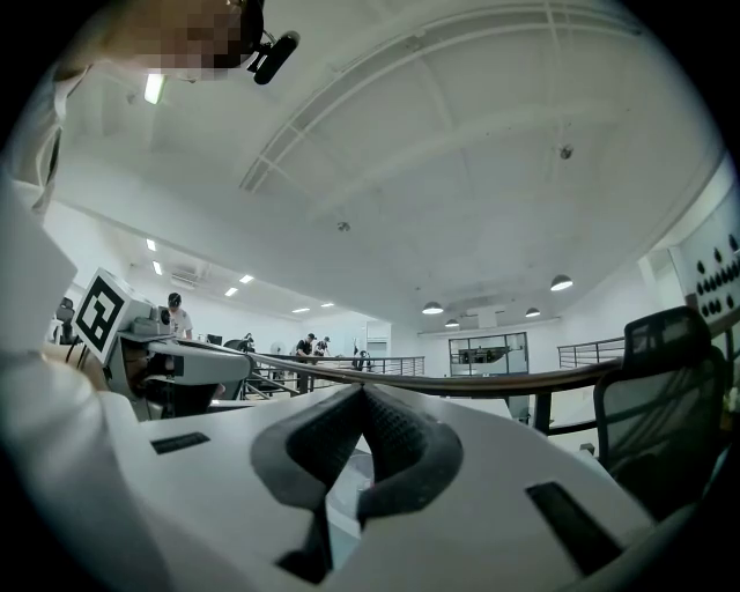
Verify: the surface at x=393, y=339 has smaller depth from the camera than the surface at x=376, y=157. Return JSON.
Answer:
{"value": false}
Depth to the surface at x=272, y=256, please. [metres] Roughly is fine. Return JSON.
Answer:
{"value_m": 2.8}
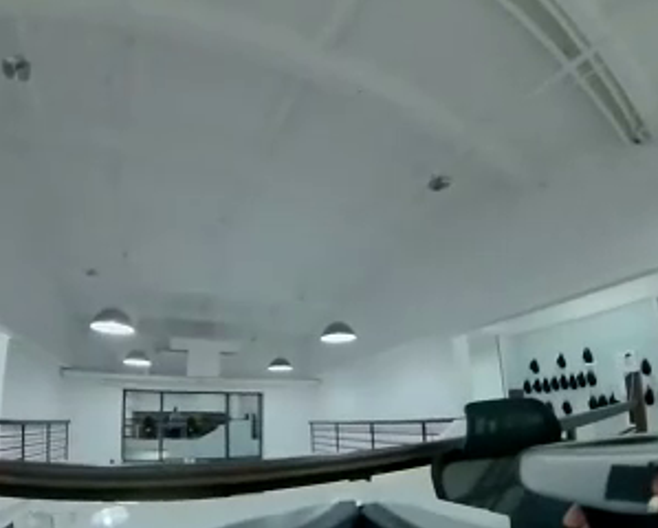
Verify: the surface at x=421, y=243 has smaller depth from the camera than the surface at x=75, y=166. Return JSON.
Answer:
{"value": false}
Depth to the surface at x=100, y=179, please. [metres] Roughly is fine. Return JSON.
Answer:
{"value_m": 3.4}
